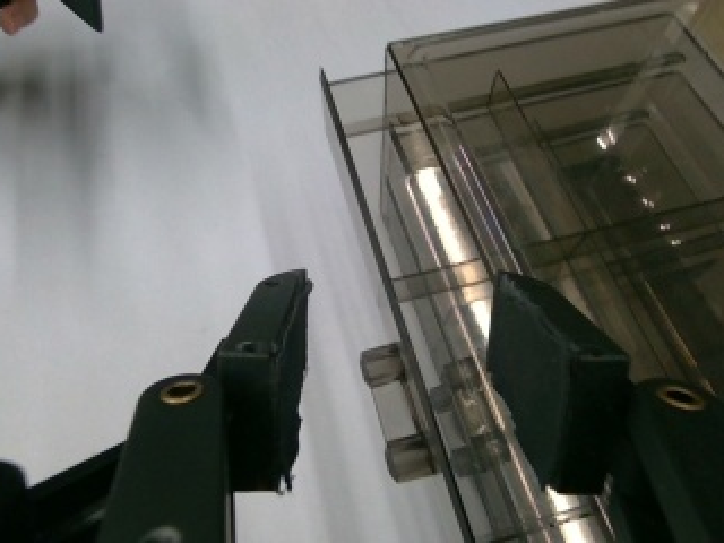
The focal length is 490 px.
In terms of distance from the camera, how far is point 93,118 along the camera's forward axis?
0.31 metres

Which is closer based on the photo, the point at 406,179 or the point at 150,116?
the point at 406,179

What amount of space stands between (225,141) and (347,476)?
20.1 centimetres

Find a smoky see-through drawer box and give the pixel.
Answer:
(605, 191)

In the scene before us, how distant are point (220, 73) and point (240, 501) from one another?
0.849 ft

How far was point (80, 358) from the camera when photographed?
0.23 m

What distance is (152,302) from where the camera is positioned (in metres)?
0.25

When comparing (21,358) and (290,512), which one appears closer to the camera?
(290,512)

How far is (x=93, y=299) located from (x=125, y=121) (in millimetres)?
123

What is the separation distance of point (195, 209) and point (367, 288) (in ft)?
0.35

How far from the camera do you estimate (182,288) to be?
0.25m

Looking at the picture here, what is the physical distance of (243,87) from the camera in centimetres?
31.5

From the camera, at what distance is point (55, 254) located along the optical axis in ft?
0.85

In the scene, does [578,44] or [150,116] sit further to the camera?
[150,116]

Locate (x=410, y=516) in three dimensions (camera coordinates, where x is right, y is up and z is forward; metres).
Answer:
(0.019, -0.099, 0.197)

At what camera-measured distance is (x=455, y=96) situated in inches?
7.50

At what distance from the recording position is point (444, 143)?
151 mm

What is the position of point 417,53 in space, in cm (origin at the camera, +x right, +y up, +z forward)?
(1.9, 7.6, 17.1)
